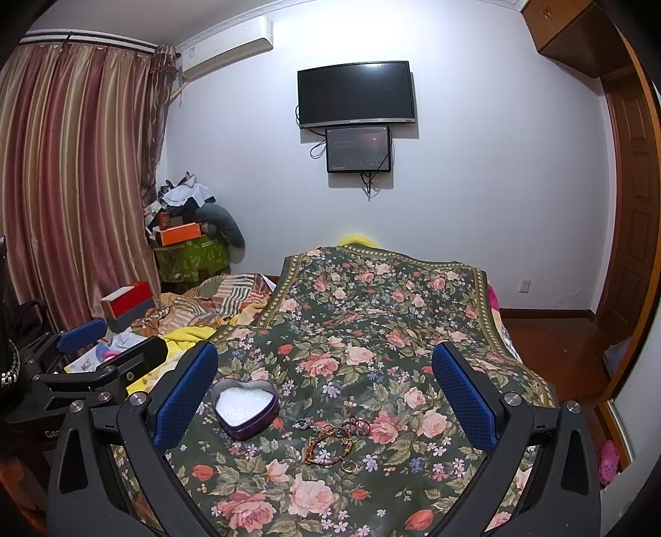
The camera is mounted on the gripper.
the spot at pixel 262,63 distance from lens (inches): 54.6
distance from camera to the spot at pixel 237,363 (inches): 17.2
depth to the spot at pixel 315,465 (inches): 9.9
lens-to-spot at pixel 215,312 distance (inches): 40.9
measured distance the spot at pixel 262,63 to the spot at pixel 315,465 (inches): 85.7
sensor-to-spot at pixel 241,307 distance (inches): 42.9
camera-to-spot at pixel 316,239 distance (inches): 69.0
